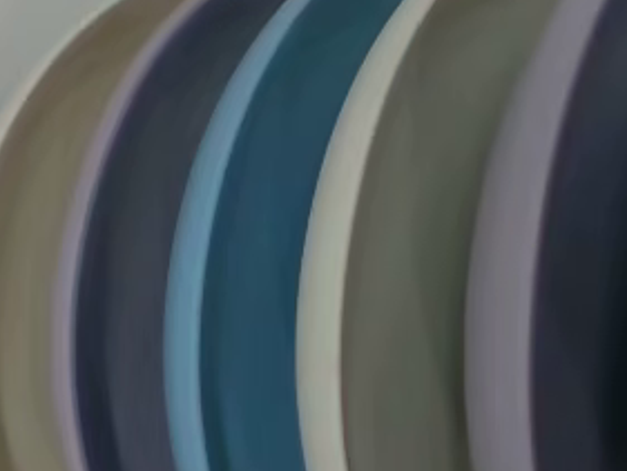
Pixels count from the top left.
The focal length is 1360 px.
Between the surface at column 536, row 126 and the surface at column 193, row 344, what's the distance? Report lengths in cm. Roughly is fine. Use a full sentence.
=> The Euclidean distance from the surface at column 536, row 126 to the surface at column 193, row 344 measures 9 cm.
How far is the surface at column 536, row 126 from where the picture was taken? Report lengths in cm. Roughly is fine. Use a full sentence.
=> The surface at column 536, row 126 lies at roughly 25 cm from the camera.
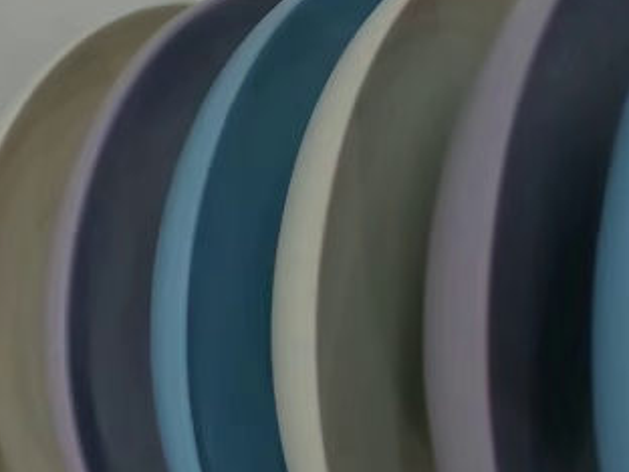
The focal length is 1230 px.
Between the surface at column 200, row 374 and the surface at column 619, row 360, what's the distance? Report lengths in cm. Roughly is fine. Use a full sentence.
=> The Euclidean distance from the surface at column 200, row 374 to the surface at column 619, row 360 measures 11 cm.
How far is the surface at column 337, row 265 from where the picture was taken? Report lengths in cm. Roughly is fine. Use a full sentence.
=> The surface at column 337, row 265 lies at roughly 28 cm from the camera.
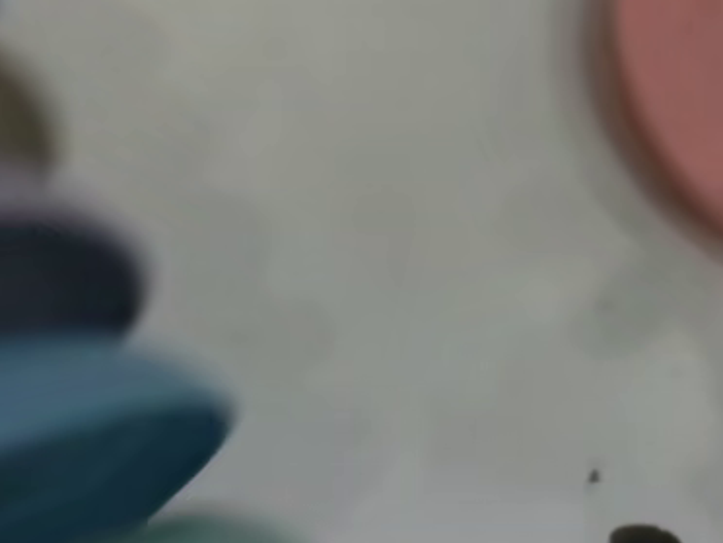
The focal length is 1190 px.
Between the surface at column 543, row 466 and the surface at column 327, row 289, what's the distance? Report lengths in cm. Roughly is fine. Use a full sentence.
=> The Euclidean distance from the surface at column 543, row 466 to the surface at column 327, row 289 measures 10 cm.
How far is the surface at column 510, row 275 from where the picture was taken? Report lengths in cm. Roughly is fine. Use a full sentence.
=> The surface at column 510, row 275 lies at roughly 44 cm from the camera.
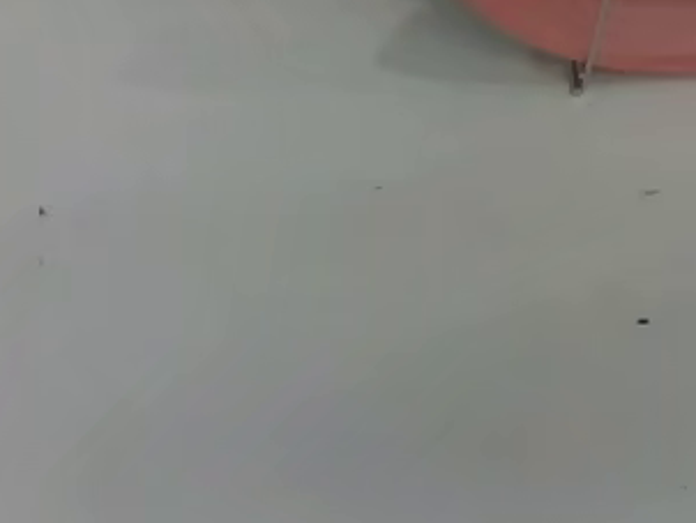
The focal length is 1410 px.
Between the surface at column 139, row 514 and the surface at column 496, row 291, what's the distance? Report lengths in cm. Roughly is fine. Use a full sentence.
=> The Euclidean distance from the surface at column 139, row 514 to the surface at column 496, row 291 measures 14 cm.
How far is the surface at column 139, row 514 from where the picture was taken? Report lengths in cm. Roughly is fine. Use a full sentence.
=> The surface at column 139, row 514 lies at roughly 45 cm from the camera.
